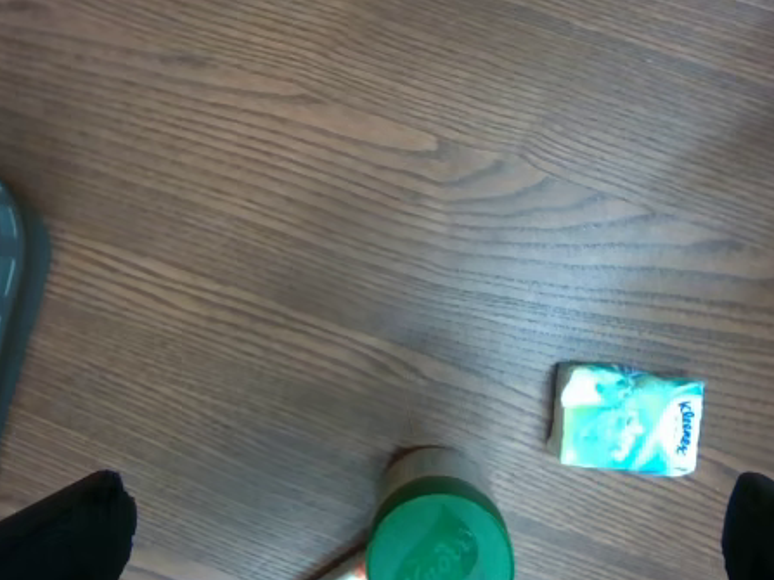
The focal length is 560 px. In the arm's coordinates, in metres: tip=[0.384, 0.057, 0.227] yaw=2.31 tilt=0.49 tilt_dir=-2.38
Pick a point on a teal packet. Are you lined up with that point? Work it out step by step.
Teal packet: pixel (629, 414)
Where the gripper would land: (408, 376)
Offset right in the picture ≈ 0.115 m
Offset up in the picture ≈ -0.016 m
Picture right, in the arm's axes = (cos(yaw), sin(yaw)) = (cos(2.31), sin(2.31)) = (-0.674, 0.739)
Picture up, in the arm's axes = (-sin(yaw), cos(yaw)) = (-0.739, -0.674)
Move = offset right · picture right + offset up · picture up = 0.115 · (-0.674, 0.739) + (-0.016) · (-0.739, -0.674) = (-0.066, 0.096) m
Target = tip + move = (0.384, 0.057) + (-0.066, 0.096) = (0.318, 0.153) m
Length of the move = √((-0.066)² + 0.096²) = 0.116 m
Lined up (within 0.02 m)? 0.116 ≥ 0.02, so no
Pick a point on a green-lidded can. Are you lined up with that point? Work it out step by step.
Green-lidded can: pixel (440, 558)
Where the gripper would land: (408, 376)
Offset right in the picture ≈ 0.015 m
Offset up in the picture ≈ -0.069 m
Picture right, in the arm's axes = (cos(yaw), sin(yaw)) = (cos(2.31), sin(2.31)) = (-0.674, 0.739)
Picture up, in the arm's axes = (-sin(yaw), cos(yaw)) = (-0.739, -0.674)
Move = offset right · picture right + offset up · picture up = 0.015 · (-0.674, 0.739) + (-0.069) · (-0.739, -0.674) = (0.041, 0.058) m
Target = tip + move = (0.384, 0.057) + (0.041, 0.058) = (0.425, 0.115) m
Length of the move = √(0.041² + 0.058²) = 0.071 m
Lined up (within 0.02 m)? 0.071 ≥ 0.02, so no
